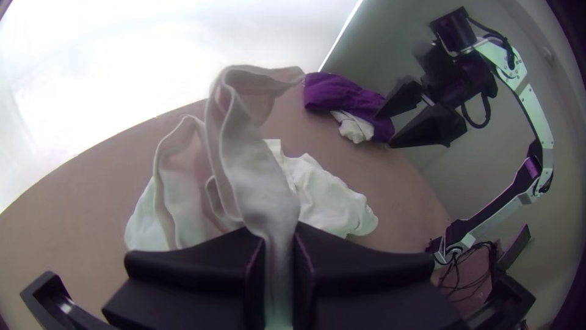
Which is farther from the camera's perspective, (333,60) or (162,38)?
(333,60)

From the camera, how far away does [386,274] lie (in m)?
0.039

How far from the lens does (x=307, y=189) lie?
34.9 cm

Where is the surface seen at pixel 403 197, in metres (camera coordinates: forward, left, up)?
(0.515, -0.354, -0.080)

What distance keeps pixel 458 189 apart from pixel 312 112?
1762 mm

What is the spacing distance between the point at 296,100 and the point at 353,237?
388mm

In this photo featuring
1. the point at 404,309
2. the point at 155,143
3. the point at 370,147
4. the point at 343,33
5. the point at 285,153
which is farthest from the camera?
the point at 343,33

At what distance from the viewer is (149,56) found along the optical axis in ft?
1.286

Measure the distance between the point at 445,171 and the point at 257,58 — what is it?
1788mm

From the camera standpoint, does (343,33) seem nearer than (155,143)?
No

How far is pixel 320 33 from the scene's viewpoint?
2.520 ft

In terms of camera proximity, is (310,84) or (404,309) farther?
(310,84)

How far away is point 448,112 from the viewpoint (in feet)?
0.598

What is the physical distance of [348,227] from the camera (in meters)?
0.312

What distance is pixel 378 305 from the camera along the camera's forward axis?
0.120 feet

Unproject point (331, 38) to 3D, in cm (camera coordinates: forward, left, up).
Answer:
(85.2, -25.8, 62.7)

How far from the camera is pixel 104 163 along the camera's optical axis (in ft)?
0.922

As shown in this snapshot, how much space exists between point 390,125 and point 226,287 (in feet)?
2.094

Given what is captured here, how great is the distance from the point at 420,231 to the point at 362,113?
0.374 meters

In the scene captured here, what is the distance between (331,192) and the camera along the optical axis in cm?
33.2

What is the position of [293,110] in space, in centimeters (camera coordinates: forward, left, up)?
(53.5, -4.1, 15.2)

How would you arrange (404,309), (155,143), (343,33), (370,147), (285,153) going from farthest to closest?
(343,33) → (370,147) → (285,153) → (155,143) → (404,309)

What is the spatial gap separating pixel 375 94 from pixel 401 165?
0.803 feet
